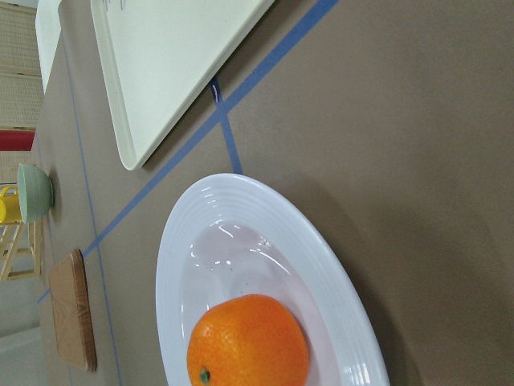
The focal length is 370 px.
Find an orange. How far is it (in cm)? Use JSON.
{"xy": [246, 342], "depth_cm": 19.0}
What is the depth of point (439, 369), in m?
0.161
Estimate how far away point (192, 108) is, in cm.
31.6
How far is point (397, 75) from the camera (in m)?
0.168
